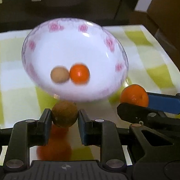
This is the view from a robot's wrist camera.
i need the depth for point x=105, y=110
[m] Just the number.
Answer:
0.274
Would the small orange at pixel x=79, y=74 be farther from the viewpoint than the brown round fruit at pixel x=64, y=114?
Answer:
yes
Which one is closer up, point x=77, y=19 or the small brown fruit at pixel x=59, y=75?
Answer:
small brown fruit at pixel x=59, y=75
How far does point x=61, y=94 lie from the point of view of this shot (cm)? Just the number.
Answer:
24.6
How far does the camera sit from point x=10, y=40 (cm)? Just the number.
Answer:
29.2
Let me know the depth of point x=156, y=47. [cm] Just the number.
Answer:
37.8
